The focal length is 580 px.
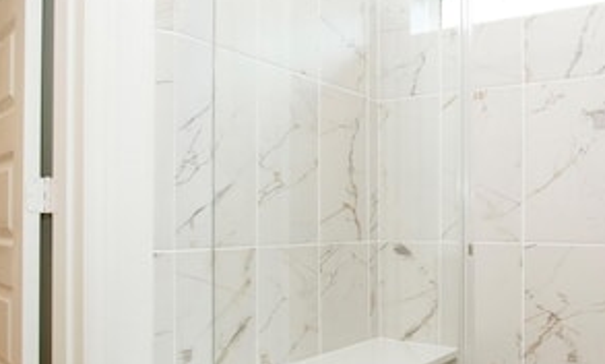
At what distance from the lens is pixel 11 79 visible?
1.61 meters

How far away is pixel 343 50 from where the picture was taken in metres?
1.43

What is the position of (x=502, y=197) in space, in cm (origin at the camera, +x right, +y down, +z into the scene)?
(67, 5, 185)

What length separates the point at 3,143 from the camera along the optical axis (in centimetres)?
167

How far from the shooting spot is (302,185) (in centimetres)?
150

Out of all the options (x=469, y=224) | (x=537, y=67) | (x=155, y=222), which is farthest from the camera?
(x=537, y=67)

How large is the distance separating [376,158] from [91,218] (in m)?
0.64

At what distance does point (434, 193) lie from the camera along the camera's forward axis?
126 centimetres

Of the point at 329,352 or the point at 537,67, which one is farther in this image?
the point at 537,67

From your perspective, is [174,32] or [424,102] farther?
[174,32]

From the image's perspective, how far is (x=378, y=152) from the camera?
1.34m

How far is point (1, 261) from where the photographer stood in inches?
64.9

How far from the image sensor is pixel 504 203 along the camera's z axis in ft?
6.04

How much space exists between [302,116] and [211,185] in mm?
302

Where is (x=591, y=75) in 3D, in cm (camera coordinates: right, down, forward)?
(89, -33, 170)

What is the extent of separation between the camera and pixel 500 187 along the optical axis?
72.9 inches

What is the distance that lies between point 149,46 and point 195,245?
49cm

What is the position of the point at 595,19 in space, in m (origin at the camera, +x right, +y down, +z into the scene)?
(0.90, -0.49, 1.70)

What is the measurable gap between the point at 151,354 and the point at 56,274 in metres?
0.28

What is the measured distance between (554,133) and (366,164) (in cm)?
76

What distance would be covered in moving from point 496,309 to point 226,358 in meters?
0.88

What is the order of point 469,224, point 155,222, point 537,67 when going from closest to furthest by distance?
point 469,224 < point 155,222 < point 537,67

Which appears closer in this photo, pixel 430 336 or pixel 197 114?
pixel 430 336
